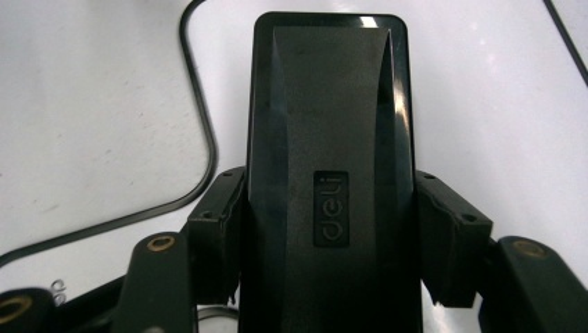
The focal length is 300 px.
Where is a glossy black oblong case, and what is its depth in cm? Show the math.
Location: (329, 253)
Opposite edges: (247, 172), (413, 172)
Size in the image = 413 - 247 = 166 px
Real size ≈ 4.3 cm
Distance = focal length * real size / size in the image = 300 * 4.3 / 166 = 7.8 cm
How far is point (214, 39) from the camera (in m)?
0.12
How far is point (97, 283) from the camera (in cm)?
10.5
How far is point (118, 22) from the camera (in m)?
0.13
